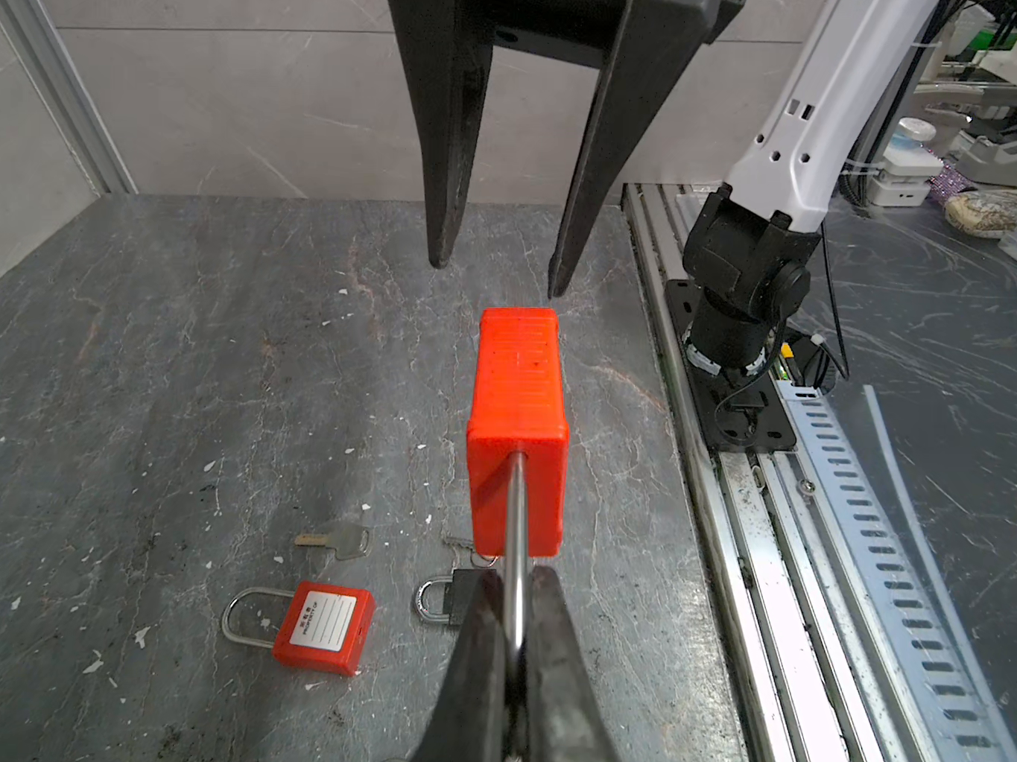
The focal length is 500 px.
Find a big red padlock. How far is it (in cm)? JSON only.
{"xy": [520, 426], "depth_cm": 9.9}
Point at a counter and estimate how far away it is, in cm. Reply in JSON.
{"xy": [114, 404], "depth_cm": 42.9}
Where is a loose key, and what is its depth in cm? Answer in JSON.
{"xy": [337, 541], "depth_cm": 34.4}
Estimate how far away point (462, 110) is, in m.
0.14
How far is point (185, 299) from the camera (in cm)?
52.8
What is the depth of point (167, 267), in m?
0.57
